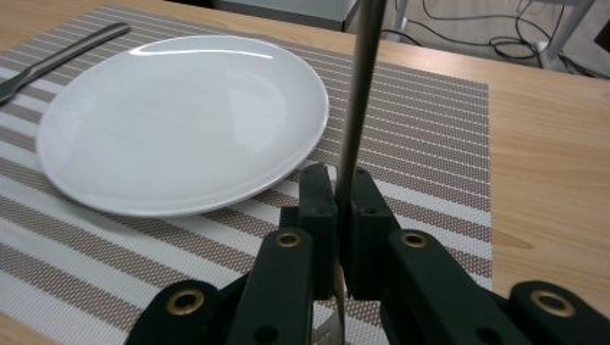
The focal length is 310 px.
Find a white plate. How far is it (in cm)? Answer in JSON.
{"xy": [187, 122], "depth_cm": 23.7}
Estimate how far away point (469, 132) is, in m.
0.241
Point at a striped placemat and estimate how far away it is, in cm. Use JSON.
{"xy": [89, 260], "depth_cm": 16.7}
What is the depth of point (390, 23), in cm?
172.6
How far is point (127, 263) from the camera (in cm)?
16.7
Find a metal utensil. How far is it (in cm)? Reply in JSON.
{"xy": [115, 29], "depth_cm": 32.8}
